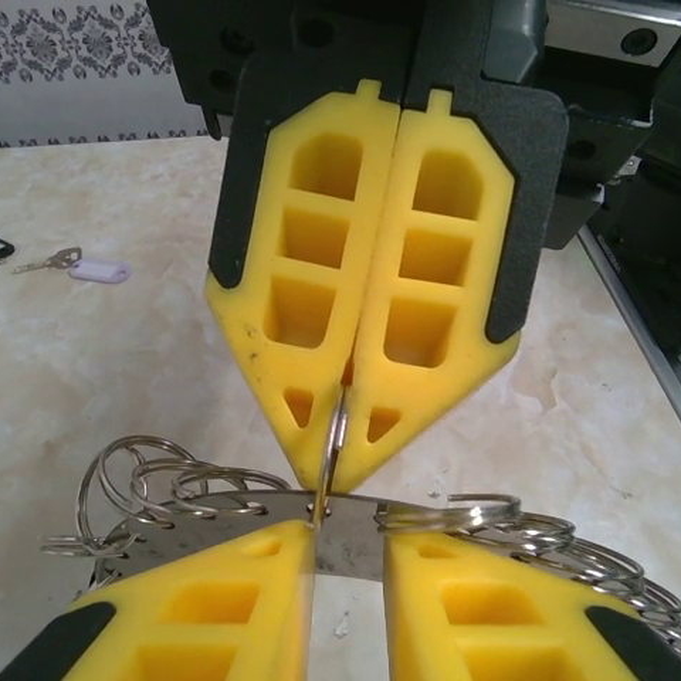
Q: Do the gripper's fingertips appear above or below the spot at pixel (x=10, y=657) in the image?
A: Above.
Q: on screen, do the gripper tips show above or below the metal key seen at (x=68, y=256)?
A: Below.
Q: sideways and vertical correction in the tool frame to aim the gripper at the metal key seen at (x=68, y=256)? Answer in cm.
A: 22.4 cm left / 5.8 cm down.
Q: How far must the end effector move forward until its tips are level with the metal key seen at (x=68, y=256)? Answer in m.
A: 0.358 m.
